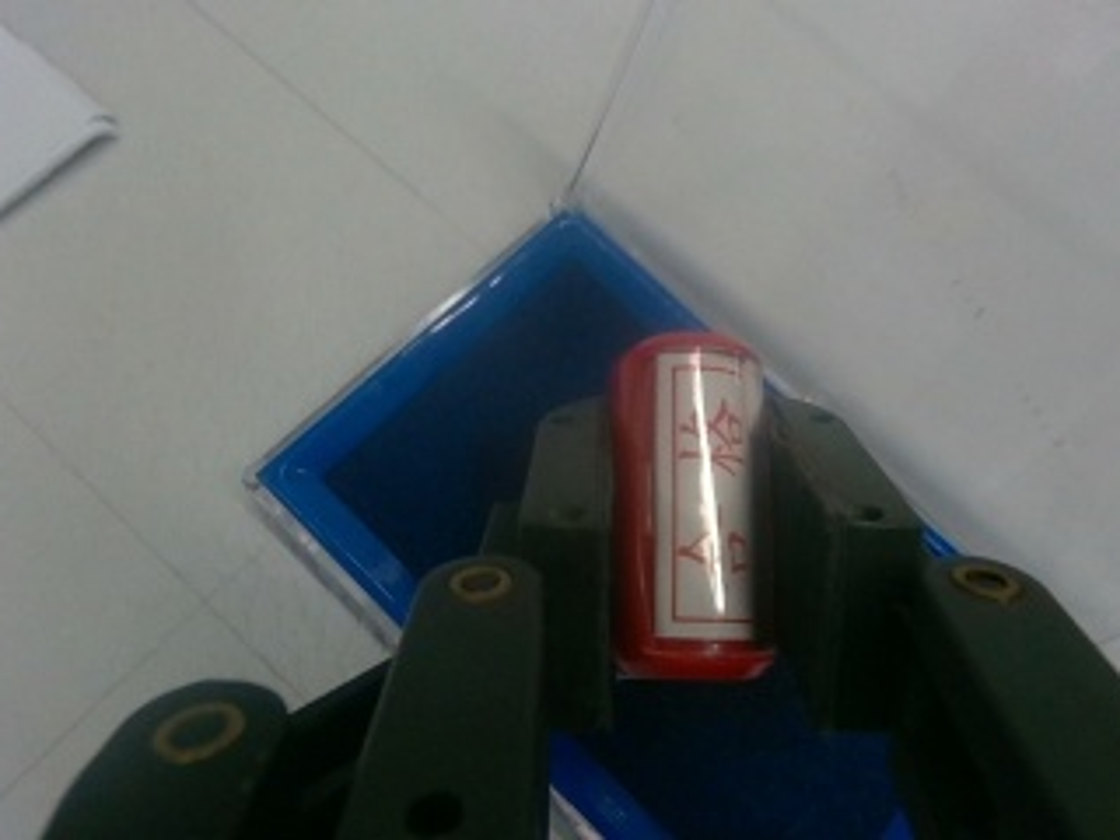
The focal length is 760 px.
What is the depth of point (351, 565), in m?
0.136
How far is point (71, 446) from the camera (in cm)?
15.2
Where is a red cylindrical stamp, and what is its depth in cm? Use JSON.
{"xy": [687, 376], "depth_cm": 9.6}
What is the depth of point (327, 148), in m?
0.177
